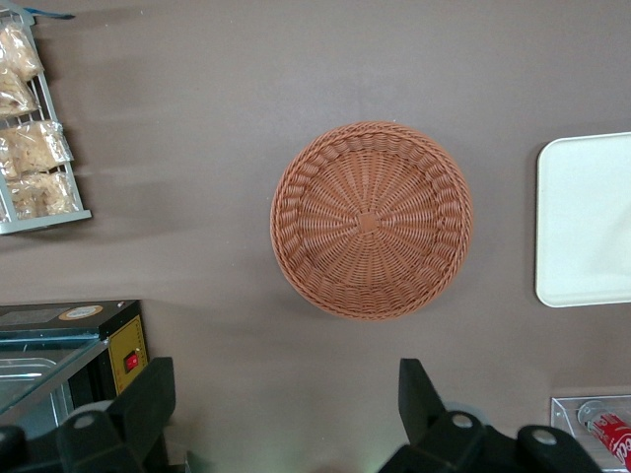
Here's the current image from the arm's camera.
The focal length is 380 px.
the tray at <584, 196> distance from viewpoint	58.5 cm
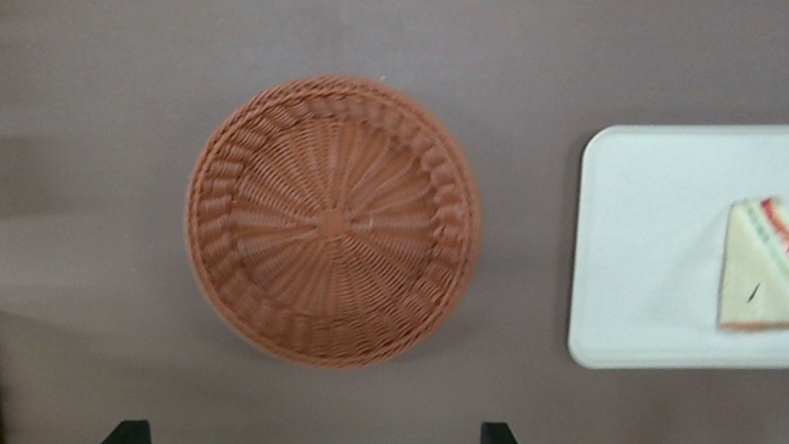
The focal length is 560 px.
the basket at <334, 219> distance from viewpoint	59.2 cm
